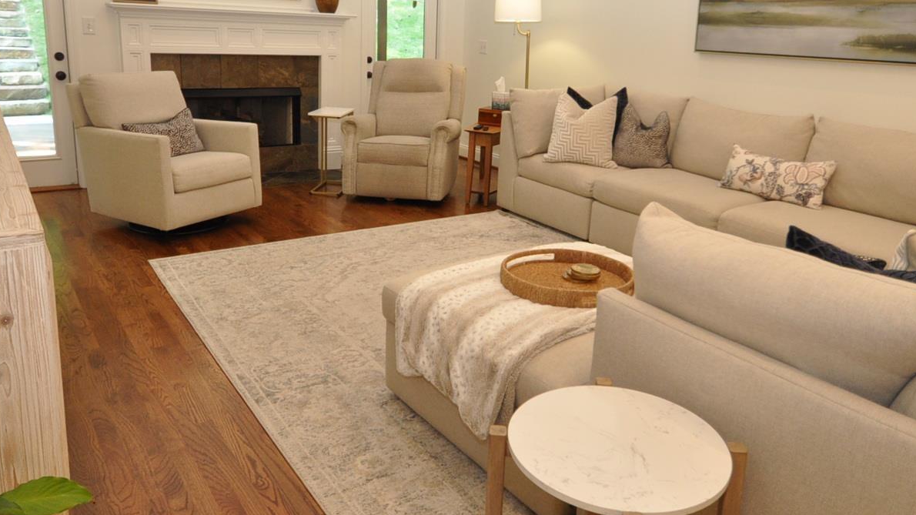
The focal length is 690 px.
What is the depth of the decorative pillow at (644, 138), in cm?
472.8
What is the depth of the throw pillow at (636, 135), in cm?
472.8
